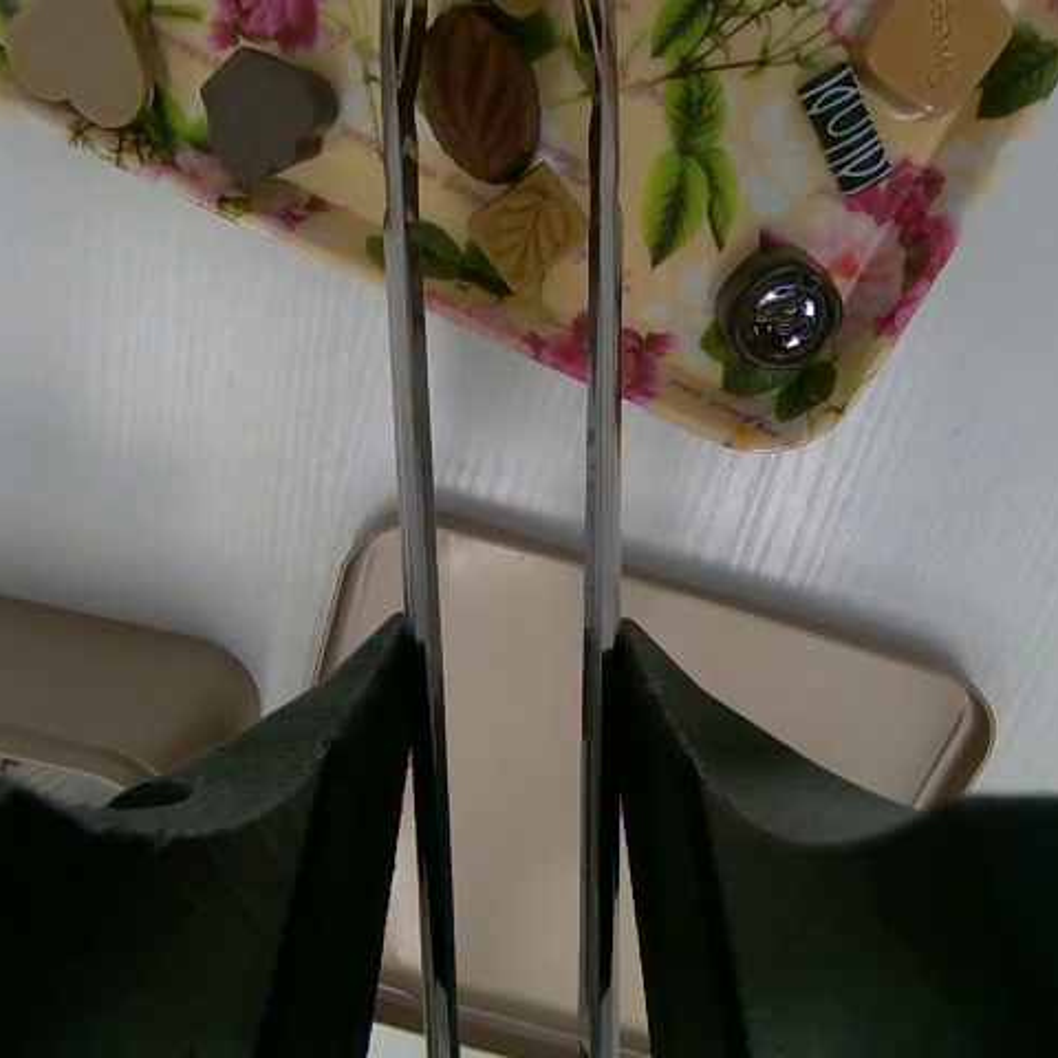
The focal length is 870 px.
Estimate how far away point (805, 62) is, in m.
0.18
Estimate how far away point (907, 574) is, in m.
0.23
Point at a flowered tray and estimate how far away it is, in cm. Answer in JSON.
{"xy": [724, 164], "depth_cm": 19.2}
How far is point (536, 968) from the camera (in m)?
0.29
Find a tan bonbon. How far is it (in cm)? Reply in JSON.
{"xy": [76, 54], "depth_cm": 18.0}
